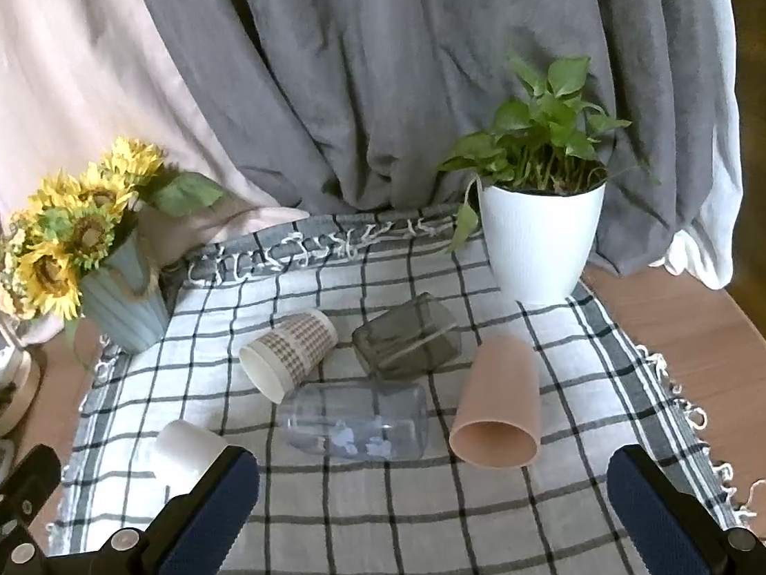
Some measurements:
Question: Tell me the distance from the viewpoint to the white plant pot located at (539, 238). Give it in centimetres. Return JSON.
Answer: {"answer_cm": 41.7}

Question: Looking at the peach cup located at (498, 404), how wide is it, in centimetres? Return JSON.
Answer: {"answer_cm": 6.9}

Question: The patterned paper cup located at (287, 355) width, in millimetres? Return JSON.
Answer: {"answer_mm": 62}

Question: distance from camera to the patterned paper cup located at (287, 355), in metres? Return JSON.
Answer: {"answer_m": 0.406}

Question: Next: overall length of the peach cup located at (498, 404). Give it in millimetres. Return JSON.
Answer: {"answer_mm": 119}

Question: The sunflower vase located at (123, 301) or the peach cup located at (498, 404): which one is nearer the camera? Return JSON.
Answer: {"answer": "peach cup"}

